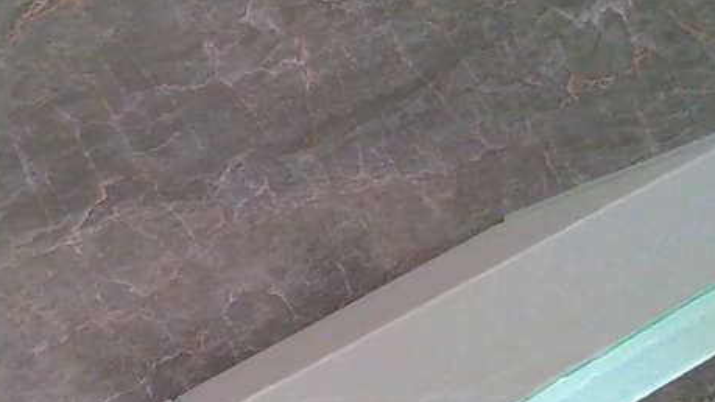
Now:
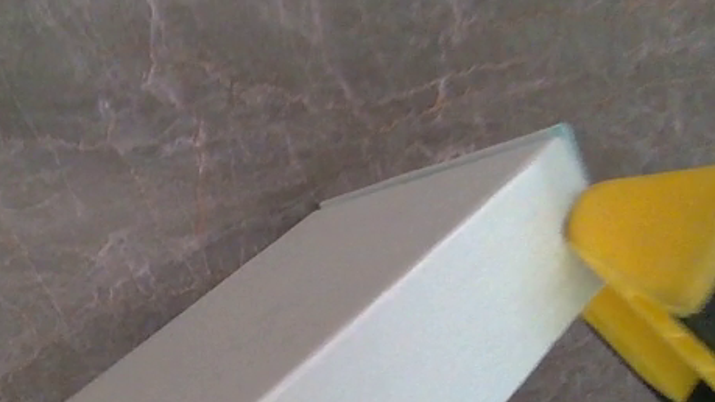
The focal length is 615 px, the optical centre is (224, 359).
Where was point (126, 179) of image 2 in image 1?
[237, 108]
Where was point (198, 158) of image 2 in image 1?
[304, 75]
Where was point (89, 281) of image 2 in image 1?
[214, 204]
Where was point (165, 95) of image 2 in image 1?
[265, 24]
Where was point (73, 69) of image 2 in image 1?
[178, 20]
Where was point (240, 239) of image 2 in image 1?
[357, 144]
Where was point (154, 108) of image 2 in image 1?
[256, 38]
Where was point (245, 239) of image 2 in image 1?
[362, 143]
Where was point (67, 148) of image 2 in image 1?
[181, 91]
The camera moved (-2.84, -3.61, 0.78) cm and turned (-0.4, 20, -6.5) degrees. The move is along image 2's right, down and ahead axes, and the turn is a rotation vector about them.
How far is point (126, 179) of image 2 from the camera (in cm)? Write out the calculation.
In image 1: (237, 108)
Lens distortion: small
With the camera's turn undone = (237, 108) rotated by (0.4, -20, 6.5) degrees = (46, 82)
Disparity in y = 82 - 179 = -97 px
Pixels from centre = 82 - 359 = -277 px
Depth = (focal length * move down - pixels from centre * move ahead) / disparity = (615 * (-3.61) - (-277) * 0.78) / (-97) = (-2220.15 - (-216.06)) / (-97) = -2004.09 / (-97) = 20.7 cm
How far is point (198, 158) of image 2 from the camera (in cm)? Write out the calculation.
In image 1: (304, 75)
Lens distortion: small
With the camera's turn undone = (304, 75) rotated by (0.4, -20, 6.5) degrees = (120, 66)
Disparity in y = 66 - 158 = -92 px
Pixels from centre = 66 - 359 = -293 px
Depth = (focal length * move down - pixels from centre * move ahead) / disparity = (615 * (-3.61) - (-293) * 0.78) / (-92) = (-2220.15 - (-228.54)) / (-92) = -1991.61 / (-92) = 21.6 cm
